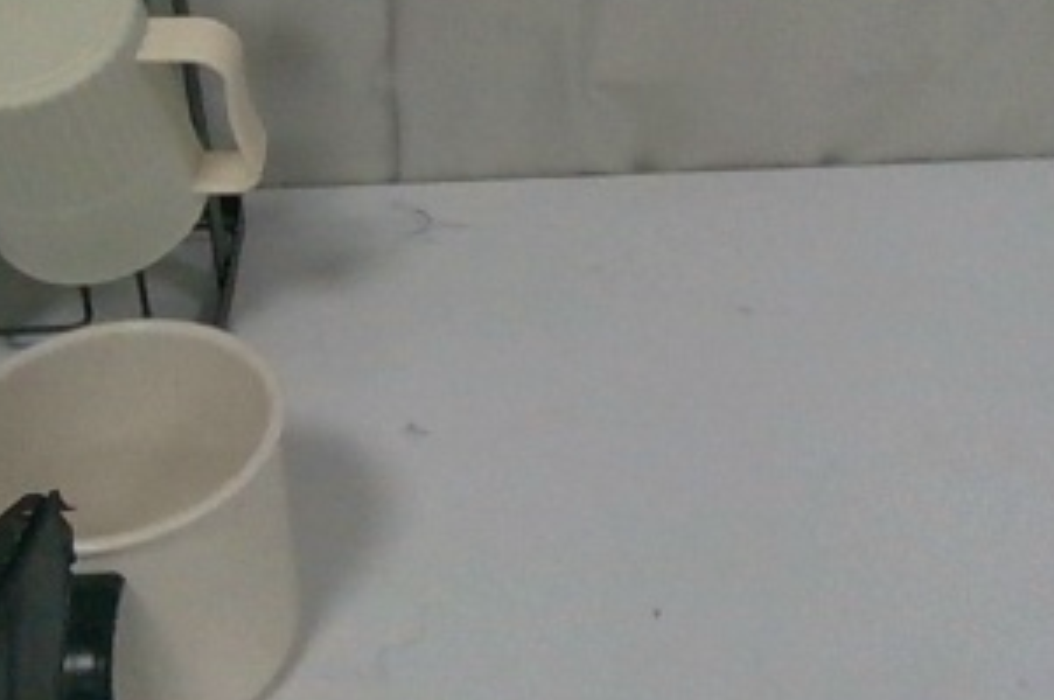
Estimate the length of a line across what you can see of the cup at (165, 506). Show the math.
Real span: about 11.7 cm
Edge pixels: (32, 347), (288, 653)
Span in pixels = sqrt((288 - 32)^2 + (653 - 347)^2) = 399 px
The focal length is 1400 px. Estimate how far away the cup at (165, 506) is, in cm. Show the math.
Depth = focal length * real span / span in pixels = 1400 * 11.7 / 399 = 41.1 cm
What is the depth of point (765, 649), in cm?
41.8
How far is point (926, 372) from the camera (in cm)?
53.1
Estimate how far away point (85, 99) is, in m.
0.429
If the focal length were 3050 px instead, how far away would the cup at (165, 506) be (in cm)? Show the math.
Depth = focal length * real span / span in pixels = 3050 * 11.7 / 399 = 89.4 cm
